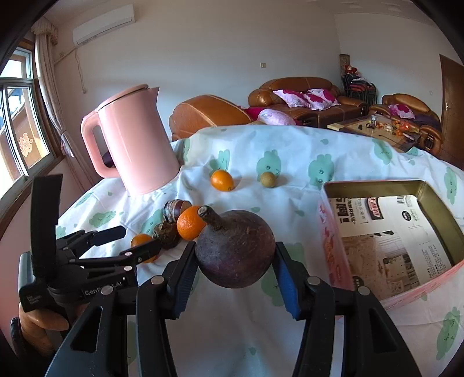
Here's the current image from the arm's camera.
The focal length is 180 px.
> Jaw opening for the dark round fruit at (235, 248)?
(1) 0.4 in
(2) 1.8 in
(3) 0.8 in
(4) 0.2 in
(2)
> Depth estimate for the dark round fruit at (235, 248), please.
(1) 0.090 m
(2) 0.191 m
(1)
